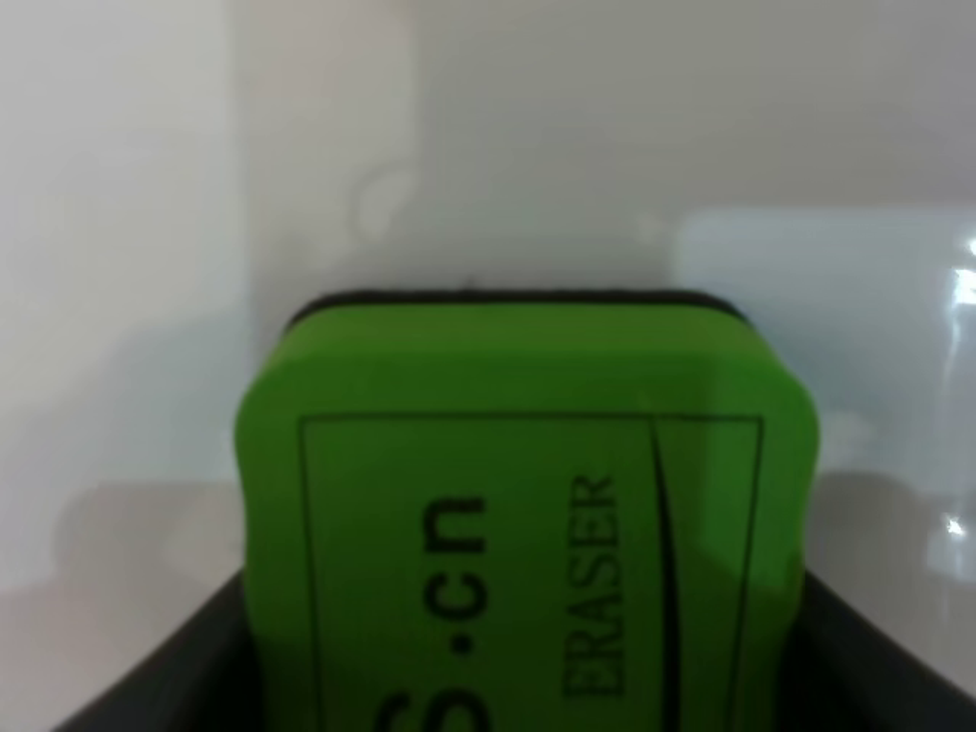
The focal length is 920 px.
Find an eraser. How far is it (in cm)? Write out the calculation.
Pixel: (528, 504)
Edges: (246, 511), (804, 511)
Size in the image = 804 - 246 = 558 px
True size ~ 5.5 cm
Depth = focal length * true size / size in the image = 920 * 5.5 / 558 = 9.1 cm
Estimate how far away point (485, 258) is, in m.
0.10
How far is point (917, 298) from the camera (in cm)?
10.2
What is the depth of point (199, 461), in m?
0.11
